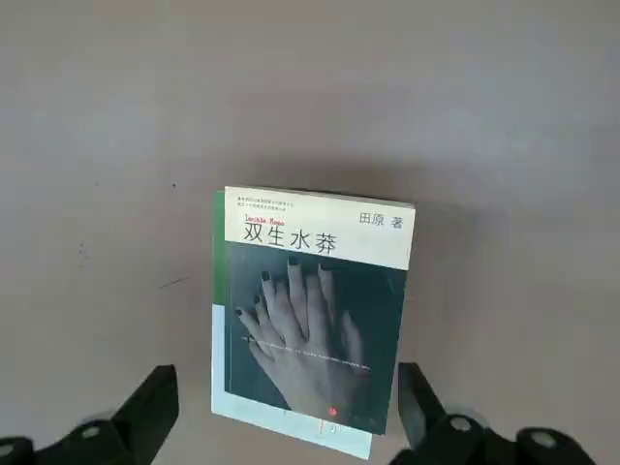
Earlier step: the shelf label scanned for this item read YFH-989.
[request] Depth reading at the spot at (584, 142)?
[reply] 30.2 centimetres
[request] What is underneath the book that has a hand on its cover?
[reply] Another book with green and light blue on its cover is underneath it.
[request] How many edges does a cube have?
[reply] A cube has twelve edges.
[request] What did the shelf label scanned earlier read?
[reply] The shelf label read YFH-989.
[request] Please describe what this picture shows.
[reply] Two stacked books lie slightly askew on a pale surface, the top one showing a hand with dark nails, with black gripper jaws at the lower left and right.
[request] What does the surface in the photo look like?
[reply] It is a plain, pale greyish surface with a few small dark marks.
